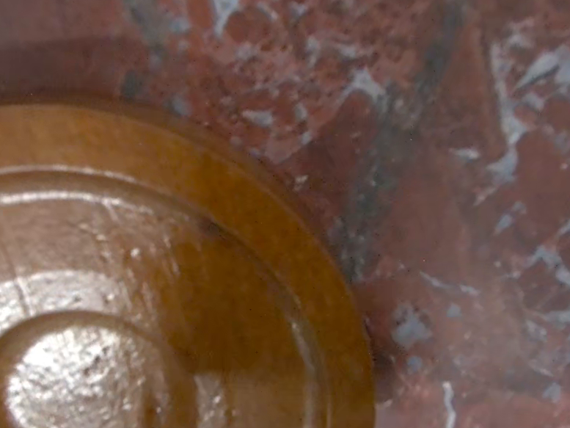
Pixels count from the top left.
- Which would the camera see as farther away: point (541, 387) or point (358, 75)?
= point (541, 387)
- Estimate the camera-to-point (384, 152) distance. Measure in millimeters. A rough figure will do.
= 87
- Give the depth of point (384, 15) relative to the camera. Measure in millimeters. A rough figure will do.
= 80
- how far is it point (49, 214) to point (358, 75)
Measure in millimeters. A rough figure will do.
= 54
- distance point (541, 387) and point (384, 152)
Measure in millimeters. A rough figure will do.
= 62
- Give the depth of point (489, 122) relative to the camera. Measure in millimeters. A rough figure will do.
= 87
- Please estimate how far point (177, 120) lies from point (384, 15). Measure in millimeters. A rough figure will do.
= 37
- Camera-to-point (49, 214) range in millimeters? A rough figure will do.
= 79
